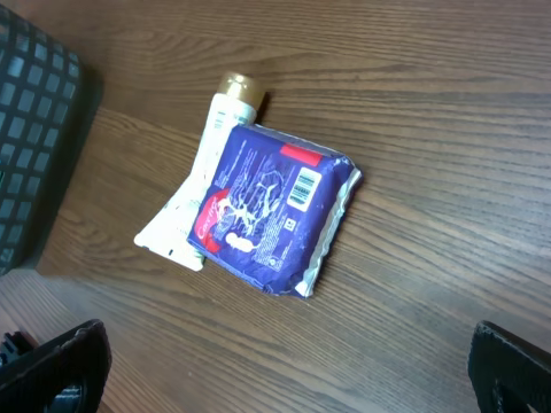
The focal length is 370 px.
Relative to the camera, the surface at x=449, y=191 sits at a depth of 29.8 cm.
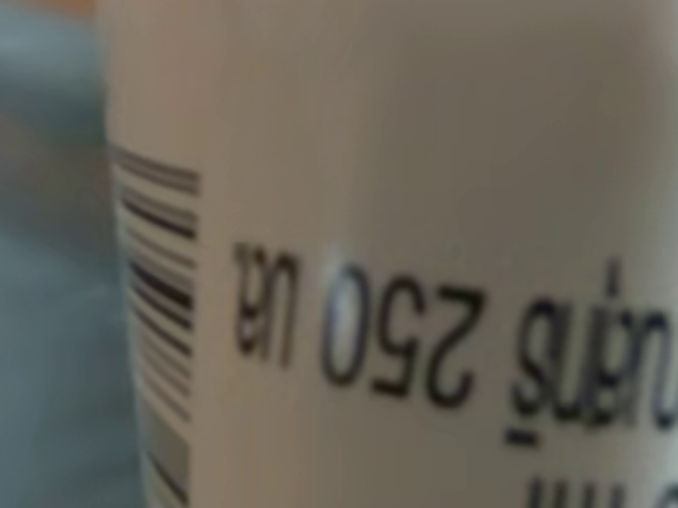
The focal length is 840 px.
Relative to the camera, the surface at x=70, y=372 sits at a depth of 42.8 cm.
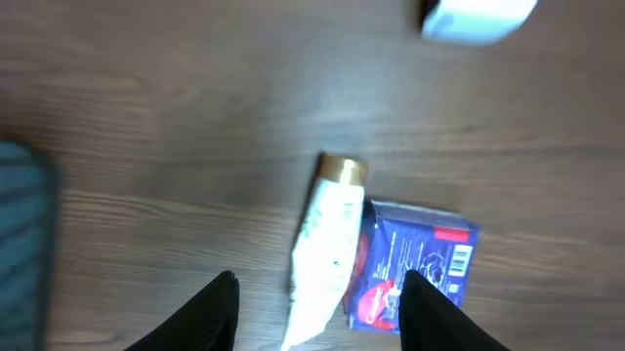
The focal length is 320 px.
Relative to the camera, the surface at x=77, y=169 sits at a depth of 33.0 cm.
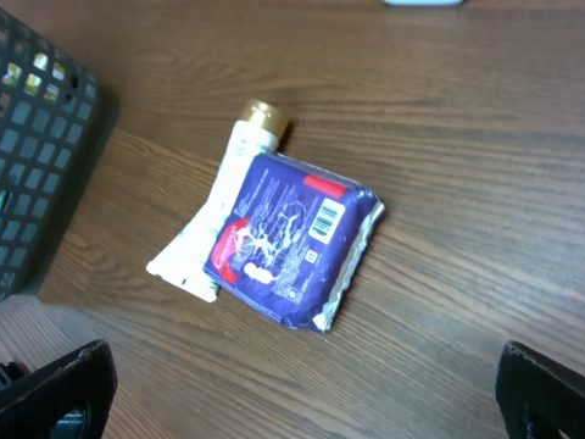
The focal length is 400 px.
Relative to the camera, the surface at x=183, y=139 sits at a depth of 50.5 cm.
